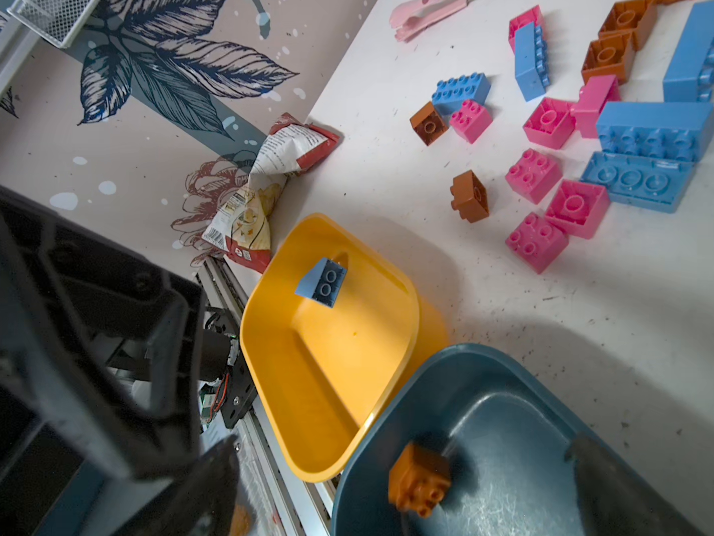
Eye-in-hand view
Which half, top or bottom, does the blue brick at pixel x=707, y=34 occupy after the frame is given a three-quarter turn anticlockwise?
Bottom.

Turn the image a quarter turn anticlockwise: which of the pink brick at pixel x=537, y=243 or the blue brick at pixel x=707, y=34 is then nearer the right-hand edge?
The pink brick.

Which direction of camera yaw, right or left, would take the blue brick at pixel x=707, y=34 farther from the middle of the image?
Left.

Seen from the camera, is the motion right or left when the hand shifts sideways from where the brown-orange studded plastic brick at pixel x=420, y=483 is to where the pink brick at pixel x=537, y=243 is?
Right.

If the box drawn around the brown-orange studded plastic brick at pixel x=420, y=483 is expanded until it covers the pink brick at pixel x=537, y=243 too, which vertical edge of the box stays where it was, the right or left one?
Left.

